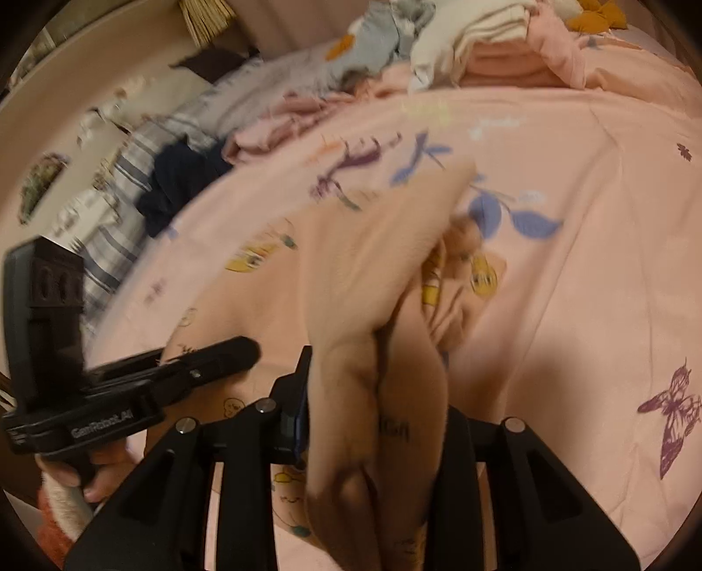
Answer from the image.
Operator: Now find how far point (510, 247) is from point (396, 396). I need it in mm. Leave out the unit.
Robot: 121
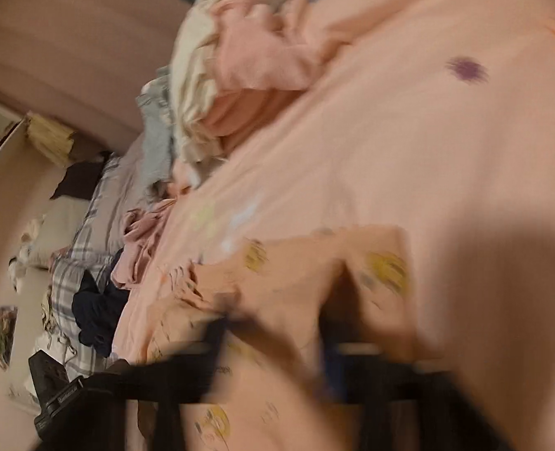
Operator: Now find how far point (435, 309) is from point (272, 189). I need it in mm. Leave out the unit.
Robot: 183
